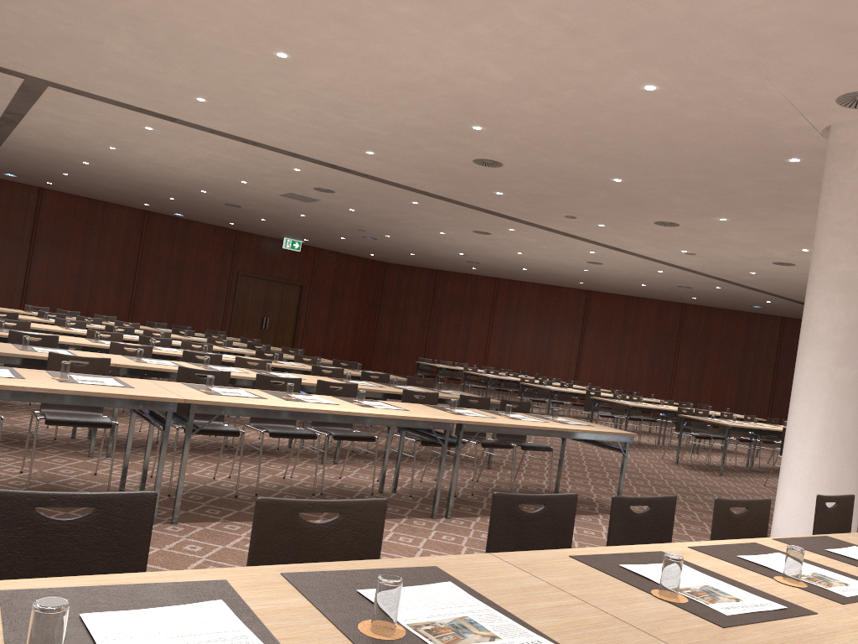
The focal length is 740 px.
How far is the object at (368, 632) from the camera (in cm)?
156.7
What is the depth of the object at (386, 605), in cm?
156.1
